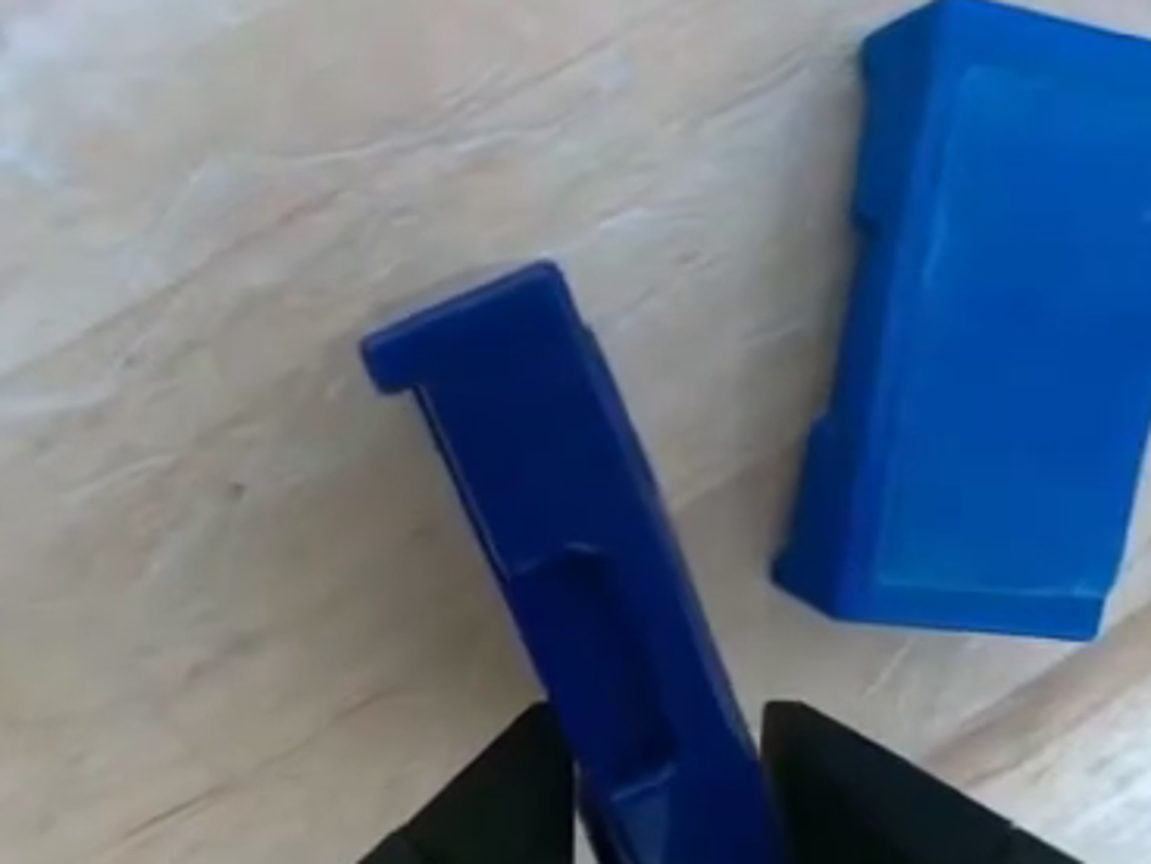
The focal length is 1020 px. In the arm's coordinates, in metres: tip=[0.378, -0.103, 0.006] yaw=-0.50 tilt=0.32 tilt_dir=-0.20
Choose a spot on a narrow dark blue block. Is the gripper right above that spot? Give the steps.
Narrow dark blue block: pixel (580, 599)
Going straight down, the gripper lands at: (661, 735)
Gap right in the picture ≈ -0.017 m
Gap up in the picture ≈ 0.024 m
Picture right, in the arm's axes = (cos(yaw), sin(yaw)) = (cos(-0.50), sin(-0.50)) = (0.878, -0.479)
Picture up, in the arm's axes = (-sin(yaw), cos(yaw)) = (0.479, 0.878)
Move = gap right × picture right + gap up × picture up = -0.017 × (0.878, -0.479) + 0.024 × (0.479, 0.878) = (-0.003, 0.029) m
New position = tip + move = (0.378, -0.103) + (-0.003, 0.029) = (0.375, -0.074) m
Distance to move = √((-0.003)² + 0.029²) = 0.029 m
Lined up (within 0.02 m)? 0.029 ≥ 0.02, so no
